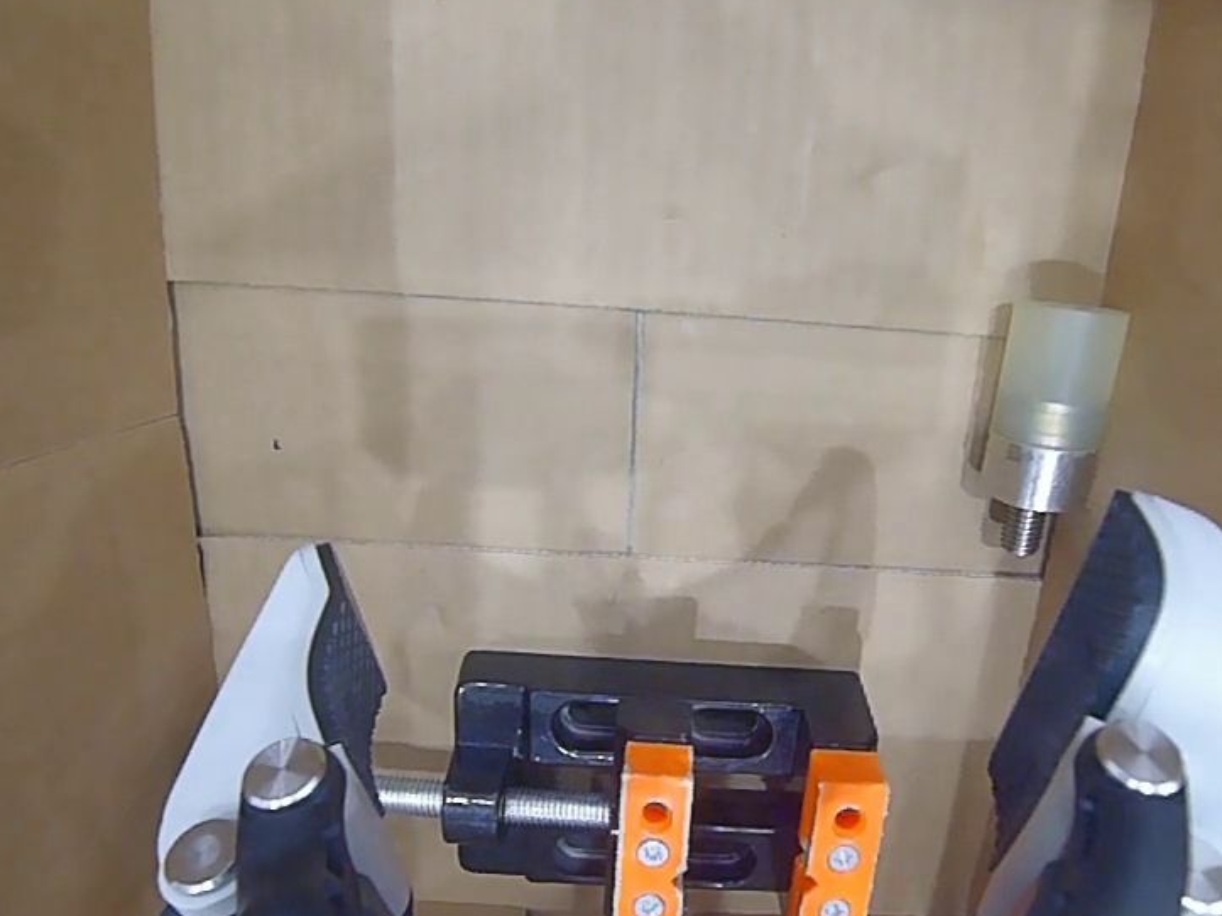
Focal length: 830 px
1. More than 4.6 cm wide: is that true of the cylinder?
no
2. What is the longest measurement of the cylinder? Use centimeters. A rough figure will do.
6 cm
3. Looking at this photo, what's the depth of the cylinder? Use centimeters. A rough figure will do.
18 cm
